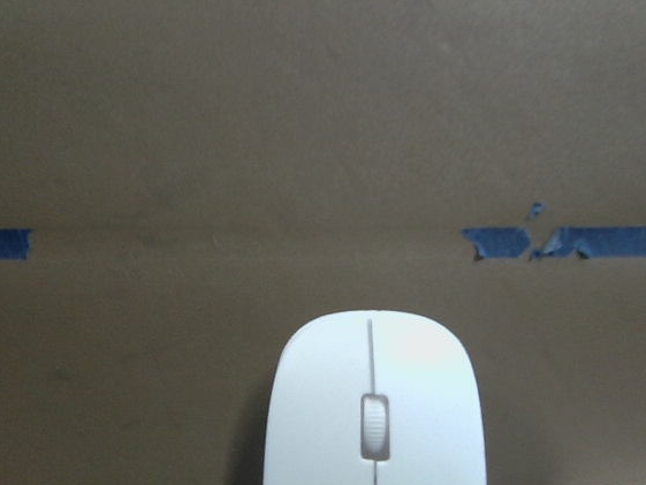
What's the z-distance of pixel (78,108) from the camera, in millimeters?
~178 mm
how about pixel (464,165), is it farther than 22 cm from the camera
No
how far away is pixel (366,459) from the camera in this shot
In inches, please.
~4.8 in
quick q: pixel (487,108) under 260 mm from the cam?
Yes
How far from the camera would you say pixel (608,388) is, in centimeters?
~17.5 cm
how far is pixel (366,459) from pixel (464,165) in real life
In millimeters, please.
~99 mm
